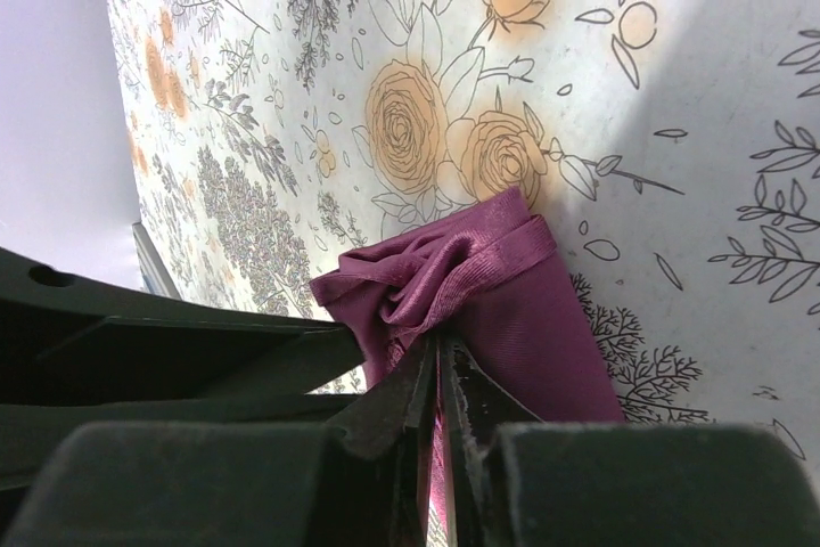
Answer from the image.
What's the depth to the thin cloth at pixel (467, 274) (inches)? Round it. Just the number. Answer: 5
